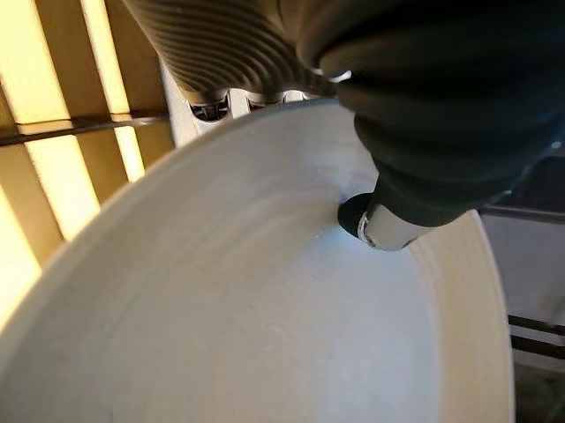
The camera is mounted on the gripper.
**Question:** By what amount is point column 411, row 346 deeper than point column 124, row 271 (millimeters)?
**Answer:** 87mm

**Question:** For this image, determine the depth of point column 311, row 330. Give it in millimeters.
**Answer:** 129mm

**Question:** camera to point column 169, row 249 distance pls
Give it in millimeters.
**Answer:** 84mm

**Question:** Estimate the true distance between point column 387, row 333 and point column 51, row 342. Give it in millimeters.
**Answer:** 145mm

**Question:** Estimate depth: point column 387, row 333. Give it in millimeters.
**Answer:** 153mm

